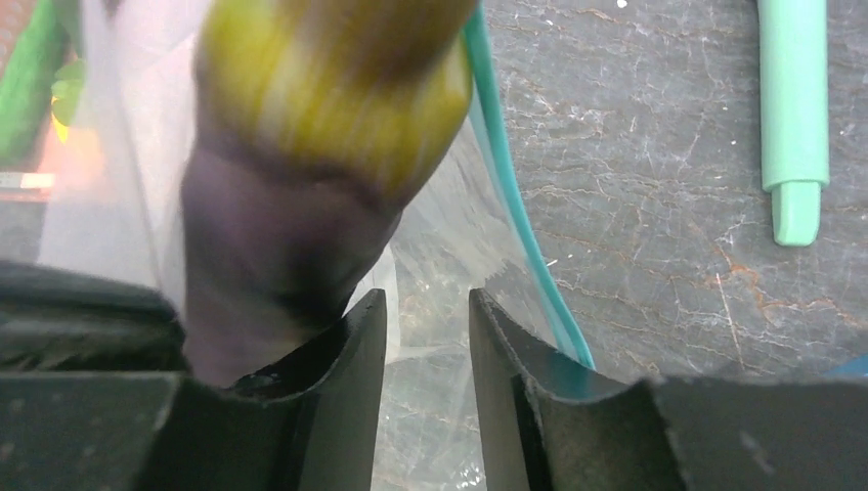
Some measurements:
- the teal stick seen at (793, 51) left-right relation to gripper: Right
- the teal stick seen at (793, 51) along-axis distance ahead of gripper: 18.6 centimeters
